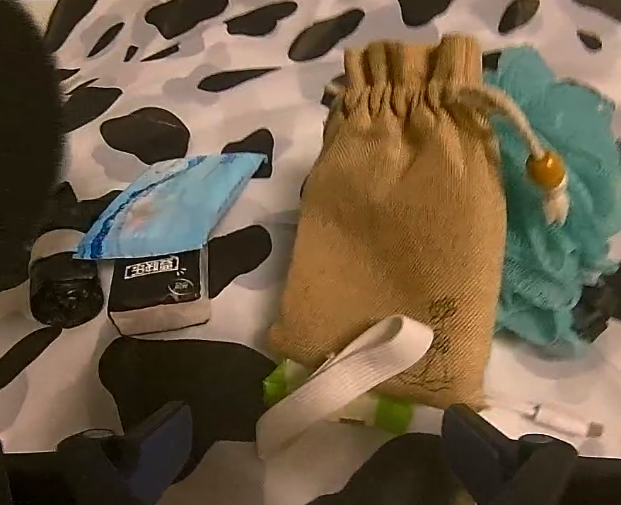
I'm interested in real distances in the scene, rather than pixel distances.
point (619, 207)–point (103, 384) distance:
25.1 centimeters
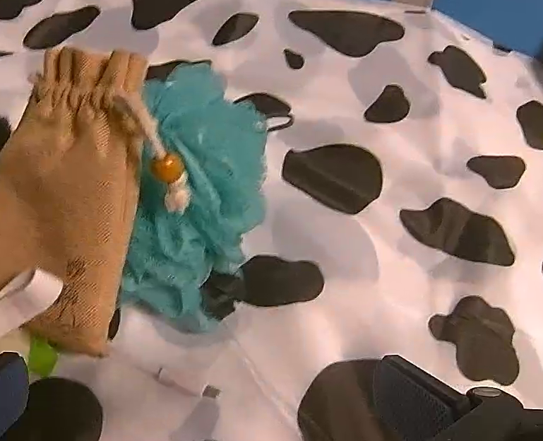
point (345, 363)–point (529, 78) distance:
39.5 centimeters
